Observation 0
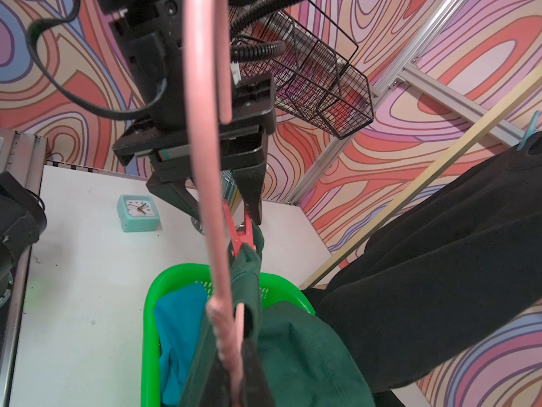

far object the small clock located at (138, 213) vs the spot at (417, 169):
The spot at (417, 169)
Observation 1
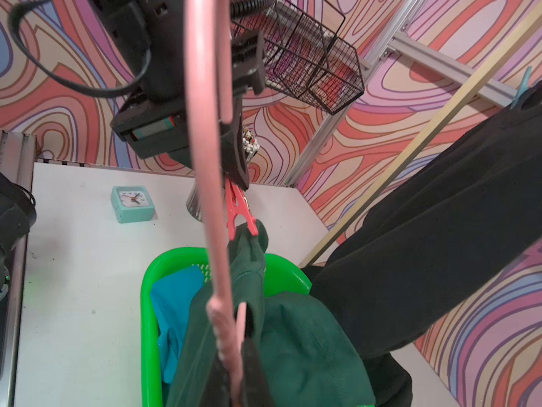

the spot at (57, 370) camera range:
253 mm
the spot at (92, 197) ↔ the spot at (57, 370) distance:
264 mm
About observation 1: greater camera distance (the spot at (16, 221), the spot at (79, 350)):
The spot at (79, 350)
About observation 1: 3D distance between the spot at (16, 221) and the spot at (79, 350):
159 mm
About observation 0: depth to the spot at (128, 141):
161 mm
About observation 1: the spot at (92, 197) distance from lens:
426 mm
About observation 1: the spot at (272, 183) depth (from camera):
925 mm
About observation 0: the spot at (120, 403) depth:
272 mm
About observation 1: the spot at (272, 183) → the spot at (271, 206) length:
208 mm
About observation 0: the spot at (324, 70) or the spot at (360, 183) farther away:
The spot at (360, 183)
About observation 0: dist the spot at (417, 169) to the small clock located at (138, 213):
668 mm
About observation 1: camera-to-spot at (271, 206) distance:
731 mm
